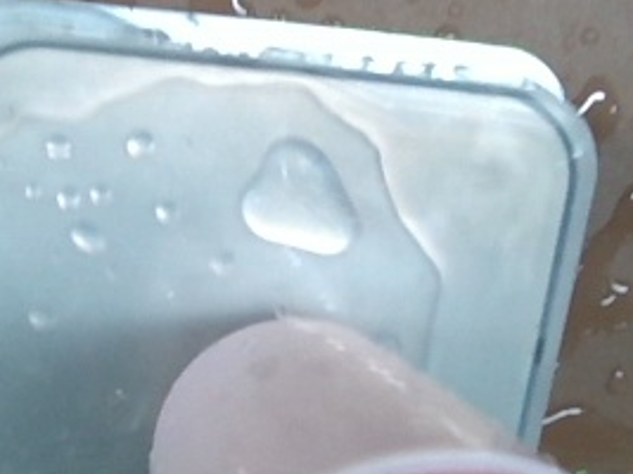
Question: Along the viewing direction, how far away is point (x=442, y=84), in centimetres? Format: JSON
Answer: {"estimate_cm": 19.4}

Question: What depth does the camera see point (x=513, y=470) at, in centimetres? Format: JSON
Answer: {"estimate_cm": 13.3}

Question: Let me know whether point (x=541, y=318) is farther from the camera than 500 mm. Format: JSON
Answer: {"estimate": false}

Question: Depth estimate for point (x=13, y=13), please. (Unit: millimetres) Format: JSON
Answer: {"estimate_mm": 181}

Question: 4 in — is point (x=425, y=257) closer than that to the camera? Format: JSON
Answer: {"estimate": false}

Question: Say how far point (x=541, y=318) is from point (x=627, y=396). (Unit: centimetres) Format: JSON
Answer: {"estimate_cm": 7.7}

